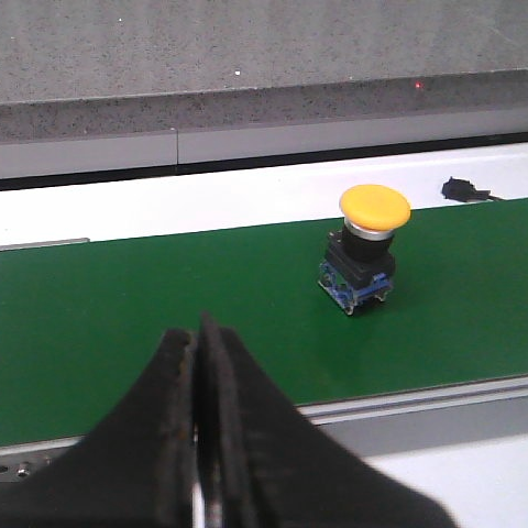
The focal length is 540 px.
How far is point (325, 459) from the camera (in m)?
0.07
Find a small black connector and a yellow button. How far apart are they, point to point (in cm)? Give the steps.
Small black connector: at (455, 189), depth ≈ 53.7 cm
Yellow button: at (375, 208), depth ≈ 30.7 cm
Gap across the image ≈ 15.7 cm
Depth gap = 53.7 - 30.7 = 23.0 cm
Straight-line distance = sqrt(gap across the image^2 + depth gap^2) = sqrt(15.7^2 + 23.0^2) = 27.8 cm
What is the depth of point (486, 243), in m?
0.39
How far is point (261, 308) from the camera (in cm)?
34.7
